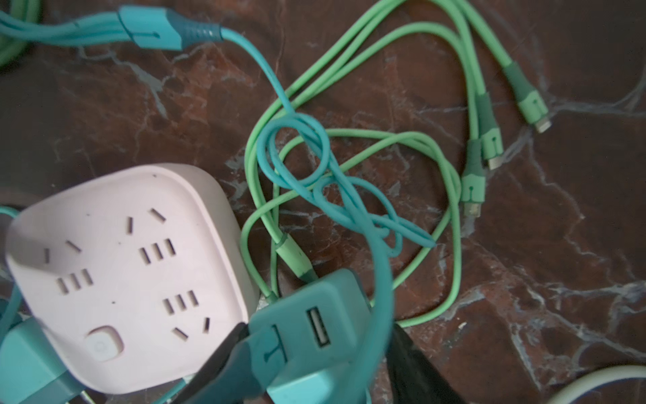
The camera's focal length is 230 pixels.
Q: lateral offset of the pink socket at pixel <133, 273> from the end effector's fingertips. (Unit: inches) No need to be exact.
About 3 in left.

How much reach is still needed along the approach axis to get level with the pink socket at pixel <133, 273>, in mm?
19 mm ahead.

